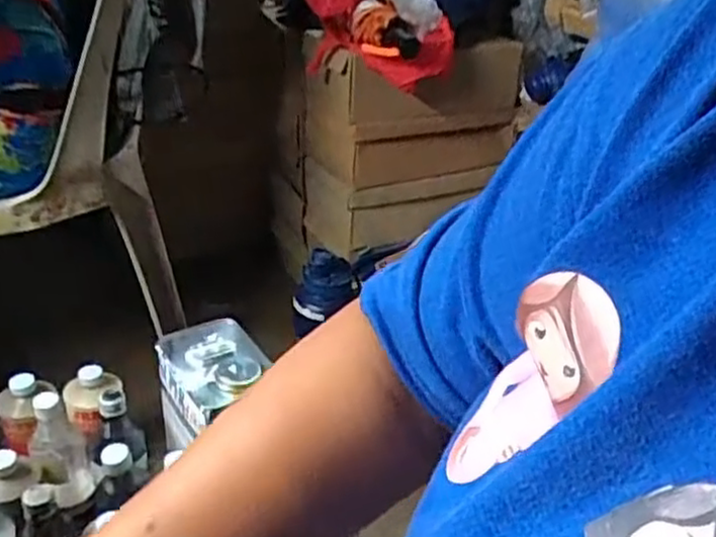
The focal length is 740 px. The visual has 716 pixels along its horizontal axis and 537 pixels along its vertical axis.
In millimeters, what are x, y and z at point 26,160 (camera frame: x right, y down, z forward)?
(-379, -124, 867)

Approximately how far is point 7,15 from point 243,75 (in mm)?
417

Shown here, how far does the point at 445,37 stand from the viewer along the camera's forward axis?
109.6 centimetres

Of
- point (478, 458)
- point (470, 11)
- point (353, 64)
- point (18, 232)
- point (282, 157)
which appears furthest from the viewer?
point (282, 157)

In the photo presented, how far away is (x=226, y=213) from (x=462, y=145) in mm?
469

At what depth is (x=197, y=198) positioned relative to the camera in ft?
4.388

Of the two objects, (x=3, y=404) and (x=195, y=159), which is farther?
(x=195, y=159)

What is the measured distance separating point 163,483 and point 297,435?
6.0 cm

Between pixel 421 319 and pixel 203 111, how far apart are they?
935mm

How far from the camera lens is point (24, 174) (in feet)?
2.851

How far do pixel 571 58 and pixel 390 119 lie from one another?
0.353m

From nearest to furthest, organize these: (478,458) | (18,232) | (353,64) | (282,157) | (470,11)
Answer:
(478,458) < (18,232) < (353,64) < (470,11) < (282,157)

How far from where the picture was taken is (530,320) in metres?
0.223

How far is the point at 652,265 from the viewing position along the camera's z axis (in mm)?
197

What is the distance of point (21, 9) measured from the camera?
0.821 metres

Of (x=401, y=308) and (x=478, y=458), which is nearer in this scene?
(x=478, y=458)

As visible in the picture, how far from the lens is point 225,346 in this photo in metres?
0.941

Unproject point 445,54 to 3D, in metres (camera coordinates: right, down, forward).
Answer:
(0.130, -0.318, 1.101)

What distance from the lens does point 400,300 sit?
33.0cm

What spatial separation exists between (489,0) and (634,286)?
1.105m

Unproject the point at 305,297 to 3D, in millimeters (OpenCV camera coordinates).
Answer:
(-72, 41, 1028)

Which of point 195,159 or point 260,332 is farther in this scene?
point 260,332

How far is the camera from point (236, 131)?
1251mm
